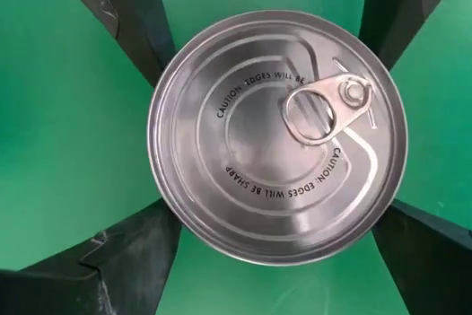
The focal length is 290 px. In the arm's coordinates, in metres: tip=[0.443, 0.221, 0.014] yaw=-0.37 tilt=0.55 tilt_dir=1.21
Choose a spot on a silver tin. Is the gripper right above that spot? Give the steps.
Silver tin: pixel (279, 196)
Going straight down, the gripper lands at: (284, 211)
Offset right in the image ≈ -0.004 m
Offset up in the image ≈ 0.004 m
Image right, in the arm's axes = (cos(yaw), sin(yaw)) = (cos(-0.37), sin(-0.37)) = (0.932, -0.362)
Image up, in the arm's axes = (-sin(yaw), cos(yaw)) = (0.362, 0.932)
Move = offset right × image right + offset up × image up = -0.004 × (0.932, -0.362) + 0.004 × (0.362, 0.932) = (-0.002, 0.005) m
Target = tip + move = (0.443, 0.221) + (-0.002, 0.005) = (0.441, 0.226) m
Distance to move = √((-0.002)² + 0.005²) = 0.005 m
Lined up (within 0.02 m)? 0.005 < 0.02, so yes
